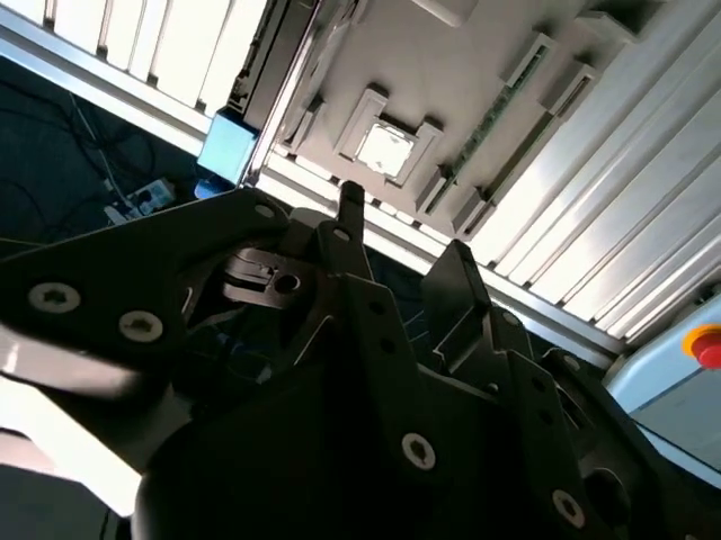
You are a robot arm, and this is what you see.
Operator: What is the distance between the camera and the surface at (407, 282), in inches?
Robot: 55.2
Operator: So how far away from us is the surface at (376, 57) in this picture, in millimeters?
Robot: 310
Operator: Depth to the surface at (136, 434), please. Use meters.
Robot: 0.063
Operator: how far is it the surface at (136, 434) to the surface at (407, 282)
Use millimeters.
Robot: 1352
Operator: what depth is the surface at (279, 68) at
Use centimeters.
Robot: 18.3
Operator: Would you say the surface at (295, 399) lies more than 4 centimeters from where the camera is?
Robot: Yes
